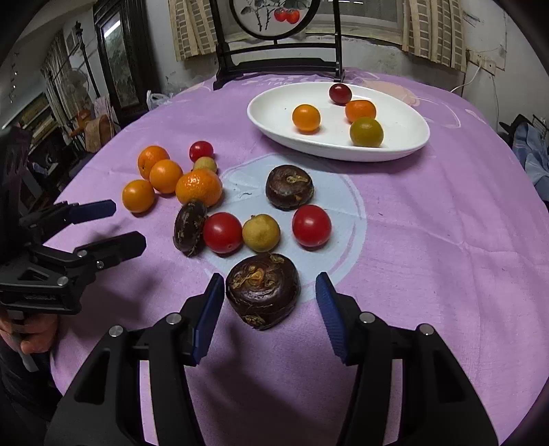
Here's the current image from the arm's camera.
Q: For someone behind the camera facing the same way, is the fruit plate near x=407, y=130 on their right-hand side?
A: yes
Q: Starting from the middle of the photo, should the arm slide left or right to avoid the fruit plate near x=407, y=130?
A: left
